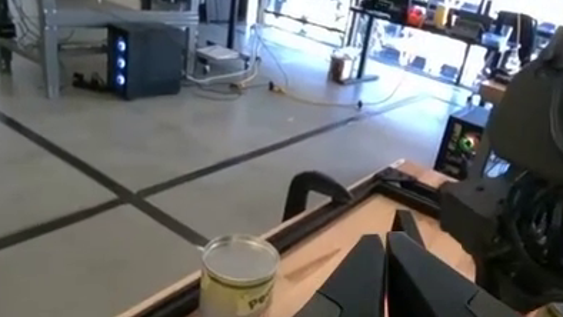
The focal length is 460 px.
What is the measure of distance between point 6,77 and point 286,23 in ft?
9.250

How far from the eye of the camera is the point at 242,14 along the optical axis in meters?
4.829

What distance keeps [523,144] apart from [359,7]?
4.545 metres

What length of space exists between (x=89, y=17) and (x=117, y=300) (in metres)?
2.316

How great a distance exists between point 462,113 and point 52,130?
245.8cm

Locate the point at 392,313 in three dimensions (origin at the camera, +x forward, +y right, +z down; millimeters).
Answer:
(88, 22, 31)

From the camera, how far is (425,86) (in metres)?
4.946

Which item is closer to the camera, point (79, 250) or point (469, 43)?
point (79, 250)

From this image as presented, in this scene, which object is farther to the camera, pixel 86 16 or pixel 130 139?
pixel 86 16

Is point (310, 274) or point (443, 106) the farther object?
point (443, 106)

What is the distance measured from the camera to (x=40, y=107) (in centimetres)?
316.1

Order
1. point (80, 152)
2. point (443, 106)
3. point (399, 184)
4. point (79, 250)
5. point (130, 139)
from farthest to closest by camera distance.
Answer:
point (443, 106)
point (130, 139)
point (80, 152)
point (79, 250)
point (399, 184)

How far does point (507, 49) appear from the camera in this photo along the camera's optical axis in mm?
3486

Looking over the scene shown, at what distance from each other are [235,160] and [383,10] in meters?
2.436

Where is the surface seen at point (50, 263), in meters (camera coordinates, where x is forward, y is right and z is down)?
(1.822, -0.848, 0.393)

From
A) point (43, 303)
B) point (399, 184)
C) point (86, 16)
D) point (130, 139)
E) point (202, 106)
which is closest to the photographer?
point (399, 184)

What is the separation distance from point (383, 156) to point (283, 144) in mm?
718

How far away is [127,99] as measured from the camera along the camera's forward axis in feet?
11.626

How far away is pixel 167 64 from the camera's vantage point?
3690mm

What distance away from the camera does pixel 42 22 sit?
3163 millimetres

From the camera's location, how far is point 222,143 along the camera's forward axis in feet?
10.099

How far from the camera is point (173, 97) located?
3.744 meters

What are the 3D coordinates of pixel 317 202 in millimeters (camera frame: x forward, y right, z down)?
(755, 62, 72)
